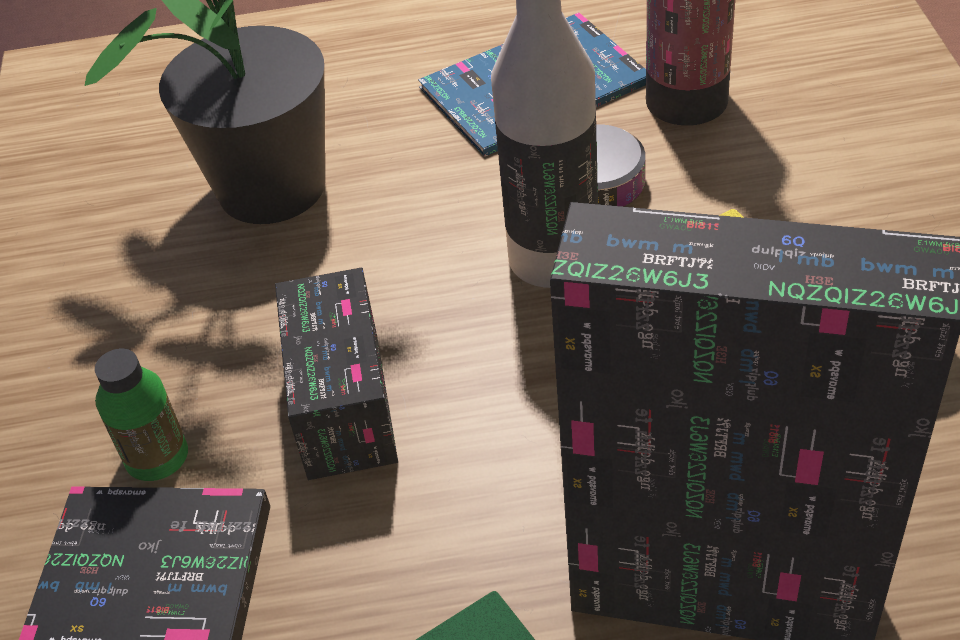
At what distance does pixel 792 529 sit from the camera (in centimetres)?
73.8

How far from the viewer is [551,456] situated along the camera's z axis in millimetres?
948

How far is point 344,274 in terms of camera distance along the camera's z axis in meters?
0.985

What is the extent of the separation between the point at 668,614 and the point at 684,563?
64 millimetres

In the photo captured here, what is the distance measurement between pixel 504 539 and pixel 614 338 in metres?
0.294

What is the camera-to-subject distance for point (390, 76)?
4.181 feet

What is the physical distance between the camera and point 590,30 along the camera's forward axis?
4.203ft

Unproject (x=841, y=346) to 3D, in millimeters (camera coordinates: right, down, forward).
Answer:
(172, 13, 619)

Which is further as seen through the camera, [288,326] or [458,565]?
[288,326]

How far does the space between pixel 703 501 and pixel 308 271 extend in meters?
0.475

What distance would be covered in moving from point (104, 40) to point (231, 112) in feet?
1.252

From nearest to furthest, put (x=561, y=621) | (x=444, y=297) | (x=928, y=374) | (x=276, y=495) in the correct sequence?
(x=928, y=374) < (x=561, y=621) < (x=276, y=495) < (x=444, y=297)

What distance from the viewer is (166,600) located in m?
0.868

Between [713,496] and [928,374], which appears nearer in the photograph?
[928,374]

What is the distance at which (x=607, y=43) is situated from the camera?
1.264 meters

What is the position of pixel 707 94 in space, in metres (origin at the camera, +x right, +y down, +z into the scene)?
(0.203, -0.201, 1.163)

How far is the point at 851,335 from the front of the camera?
0.613 metres
